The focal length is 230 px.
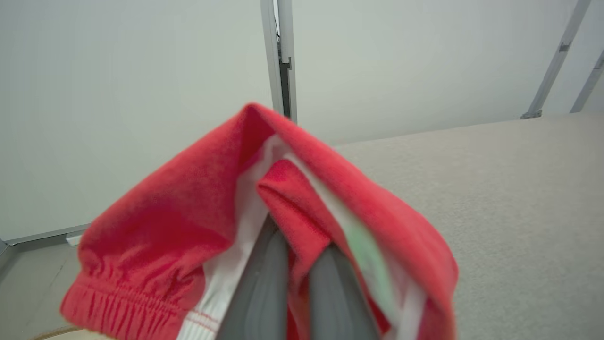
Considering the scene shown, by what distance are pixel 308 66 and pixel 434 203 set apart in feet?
1.664

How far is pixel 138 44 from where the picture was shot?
53.2 cm

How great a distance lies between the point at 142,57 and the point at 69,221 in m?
0.608

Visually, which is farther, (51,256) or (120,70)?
(51,256)

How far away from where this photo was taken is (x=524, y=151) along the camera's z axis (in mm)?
434

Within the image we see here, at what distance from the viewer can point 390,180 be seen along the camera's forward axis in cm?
39.0

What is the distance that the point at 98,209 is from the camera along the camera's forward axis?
2.396 feet

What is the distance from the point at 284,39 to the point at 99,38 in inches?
16.99

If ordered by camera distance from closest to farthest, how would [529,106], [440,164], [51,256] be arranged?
[440,164] → [51,256] → [529,106]

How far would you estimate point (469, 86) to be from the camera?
82.4 cm

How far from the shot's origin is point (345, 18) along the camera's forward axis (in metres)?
0.609

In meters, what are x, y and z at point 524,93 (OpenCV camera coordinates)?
(0.927, -0.308, 0.905)

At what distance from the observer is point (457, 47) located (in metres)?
0.724

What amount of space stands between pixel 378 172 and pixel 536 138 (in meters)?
0.395

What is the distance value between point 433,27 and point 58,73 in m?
1.004

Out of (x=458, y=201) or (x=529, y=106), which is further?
(x=529, y=106)

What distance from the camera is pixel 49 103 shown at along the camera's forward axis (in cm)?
54.0

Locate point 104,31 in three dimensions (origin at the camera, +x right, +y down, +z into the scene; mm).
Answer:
(-443, -311, 500)

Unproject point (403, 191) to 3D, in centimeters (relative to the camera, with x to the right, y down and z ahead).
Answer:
(16.4, 3.7, 36.2)

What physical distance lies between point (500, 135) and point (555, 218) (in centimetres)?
27.6

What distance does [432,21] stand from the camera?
2.169ft

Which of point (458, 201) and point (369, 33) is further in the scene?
point (369, 33)

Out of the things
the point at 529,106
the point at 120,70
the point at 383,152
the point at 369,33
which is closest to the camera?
the point at 383,152
